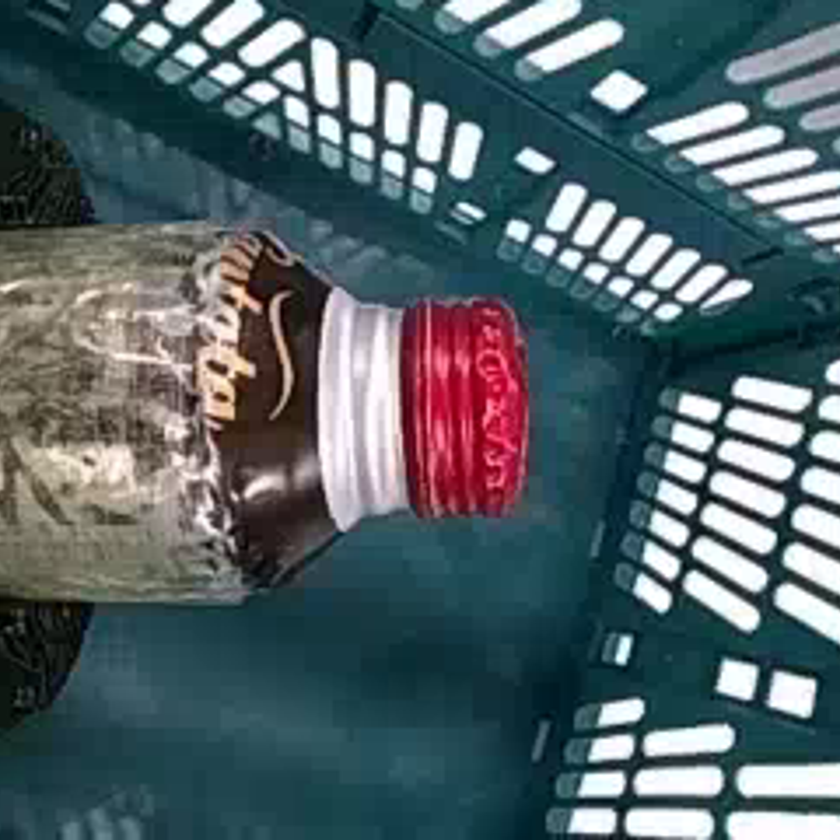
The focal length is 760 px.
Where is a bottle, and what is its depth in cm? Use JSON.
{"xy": [92, 414], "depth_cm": 12.3}
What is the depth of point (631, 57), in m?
0.206
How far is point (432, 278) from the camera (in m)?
0.329
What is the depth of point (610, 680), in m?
0.307
